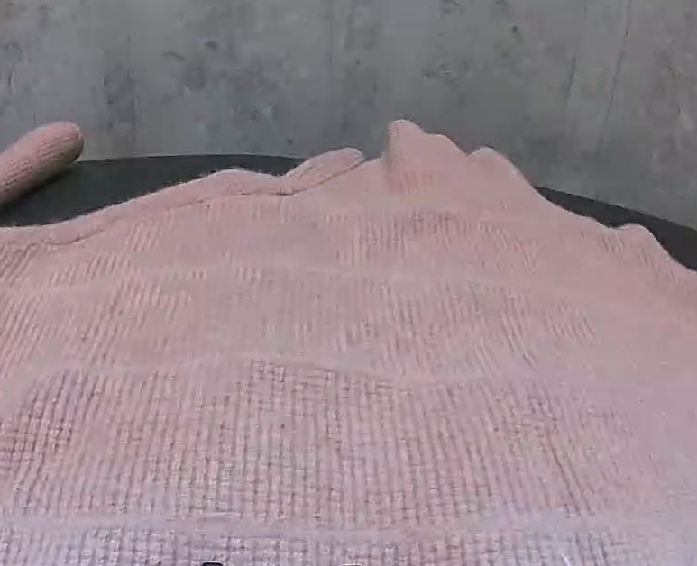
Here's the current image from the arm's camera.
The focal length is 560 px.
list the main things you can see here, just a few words pink knit garment, dark tabletop, grey wall
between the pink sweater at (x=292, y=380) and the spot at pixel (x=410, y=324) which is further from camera the spot at pixel (x=410, y=324)
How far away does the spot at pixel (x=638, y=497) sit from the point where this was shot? roughly 5.5 inches
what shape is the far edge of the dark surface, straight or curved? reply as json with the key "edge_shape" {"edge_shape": "curved"}
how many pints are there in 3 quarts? there are 6 pints in 3 quarts.
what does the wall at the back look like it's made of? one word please concrete
